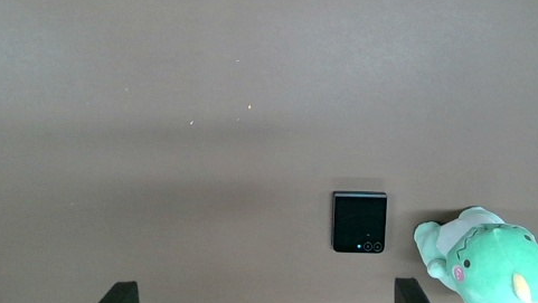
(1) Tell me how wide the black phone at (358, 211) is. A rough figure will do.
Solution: 70 mm
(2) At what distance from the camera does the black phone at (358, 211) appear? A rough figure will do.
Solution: 580 mm
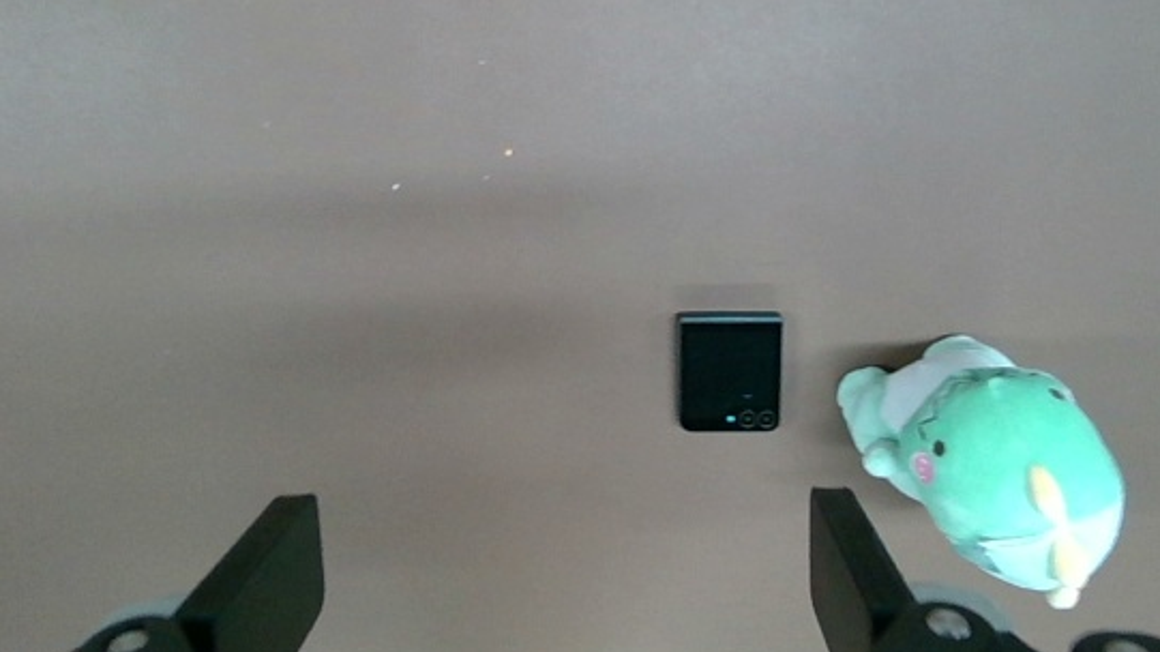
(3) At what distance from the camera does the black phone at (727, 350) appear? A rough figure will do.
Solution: 568 mm
